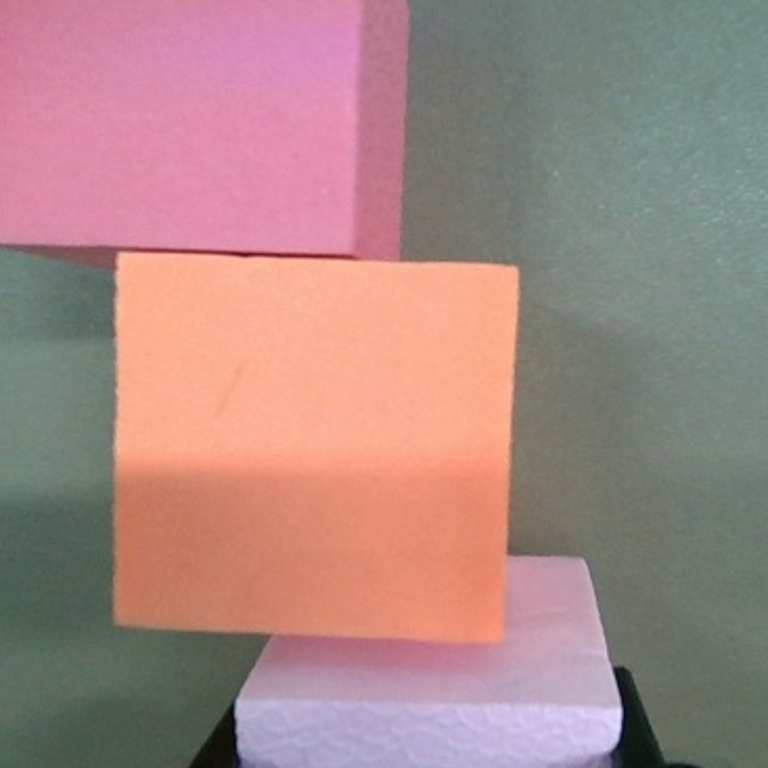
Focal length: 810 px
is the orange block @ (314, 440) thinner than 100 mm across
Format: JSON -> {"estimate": true}
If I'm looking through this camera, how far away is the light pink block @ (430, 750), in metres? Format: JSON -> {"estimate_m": 0.123}
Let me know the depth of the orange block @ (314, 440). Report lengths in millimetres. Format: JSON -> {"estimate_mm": 125}
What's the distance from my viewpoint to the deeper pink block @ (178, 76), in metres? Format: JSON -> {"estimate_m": 0.121}
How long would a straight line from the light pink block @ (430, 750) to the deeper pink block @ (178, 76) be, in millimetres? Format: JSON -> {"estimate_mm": 109}
